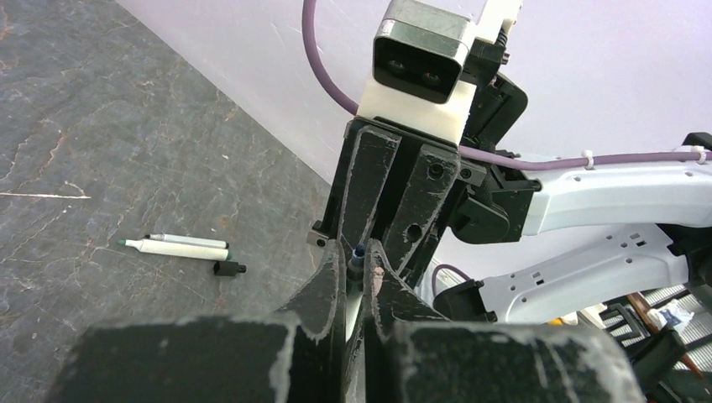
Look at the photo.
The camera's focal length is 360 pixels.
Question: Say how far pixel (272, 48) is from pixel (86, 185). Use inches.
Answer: about 15 in

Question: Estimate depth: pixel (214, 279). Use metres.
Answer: about 0.38 m

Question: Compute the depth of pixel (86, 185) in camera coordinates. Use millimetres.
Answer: about 349 mm

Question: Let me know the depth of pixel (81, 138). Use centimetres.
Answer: about 38 cm

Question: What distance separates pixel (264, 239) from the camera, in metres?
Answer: about 0.47 m

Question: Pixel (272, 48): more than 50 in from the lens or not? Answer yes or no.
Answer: no

